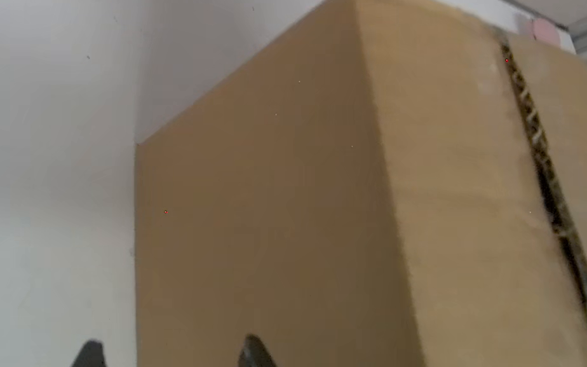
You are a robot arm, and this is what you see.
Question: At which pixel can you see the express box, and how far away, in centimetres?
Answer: (354, 268), 12.6 centimetres

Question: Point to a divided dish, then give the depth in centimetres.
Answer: can't see any divided dish

